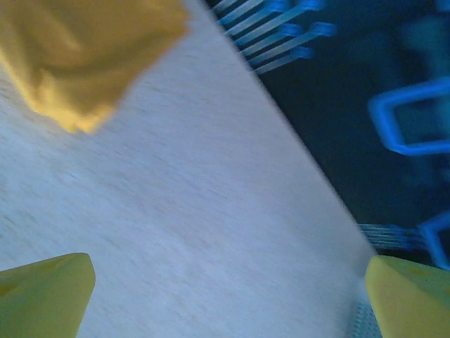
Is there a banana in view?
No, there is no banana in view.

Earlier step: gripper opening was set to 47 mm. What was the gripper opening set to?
47 mm

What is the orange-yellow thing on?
a pale grey surface

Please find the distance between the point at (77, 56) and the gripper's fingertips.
Roughly 21.1 cm

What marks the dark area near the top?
parallel light blue lines

